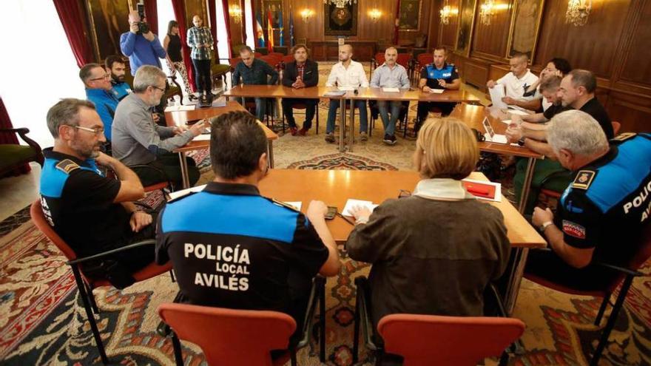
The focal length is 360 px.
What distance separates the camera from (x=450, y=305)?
1241 mm

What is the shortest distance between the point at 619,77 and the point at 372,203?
16.6 feet

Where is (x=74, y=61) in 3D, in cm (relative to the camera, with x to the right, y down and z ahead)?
(-370, -180, 531)

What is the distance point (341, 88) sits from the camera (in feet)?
17.5

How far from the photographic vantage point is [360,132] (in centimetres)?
562

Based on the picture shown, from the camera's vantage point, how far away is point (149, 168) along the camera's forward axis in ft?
9.48

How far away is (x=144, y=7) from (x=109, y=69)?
3726mm

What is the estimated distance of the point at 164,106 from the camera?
4965 millimetres

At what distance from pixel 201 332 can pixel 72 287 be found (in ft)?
6.64

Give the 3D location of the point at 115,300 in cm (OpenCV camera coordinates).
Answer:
(-141, 79, 241)

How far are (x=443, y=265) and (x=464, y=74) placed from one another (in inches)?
434

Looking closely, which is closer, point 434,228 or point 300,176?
point 434,228

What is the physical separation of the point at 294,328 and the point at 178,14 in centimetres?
905

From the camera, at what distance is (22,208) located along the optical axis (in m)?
3.57

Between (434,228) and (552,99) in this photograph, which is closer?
(434,228)

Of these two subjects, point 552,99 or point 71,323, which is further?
point 552,99

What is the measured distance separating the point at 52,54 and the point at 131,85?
42.6 inches

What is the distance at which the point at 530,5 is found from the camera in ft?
24.0

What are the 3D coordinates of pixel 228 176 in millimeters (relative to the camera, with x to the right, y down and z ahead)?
(-336, -23, 1246)

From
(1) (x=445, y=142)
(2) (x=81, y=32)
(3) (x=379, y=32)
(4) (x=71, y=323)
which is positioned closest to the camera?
(1) (x=445, y=142)

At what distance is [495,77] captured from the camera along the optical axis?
8.73 meters

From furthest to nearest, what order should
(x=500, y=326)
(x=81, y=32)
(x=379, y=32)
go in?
(x=379, y=32) → (x=81, y=32) → (x=500, y=326)

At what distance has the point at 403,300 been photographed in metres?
1.30
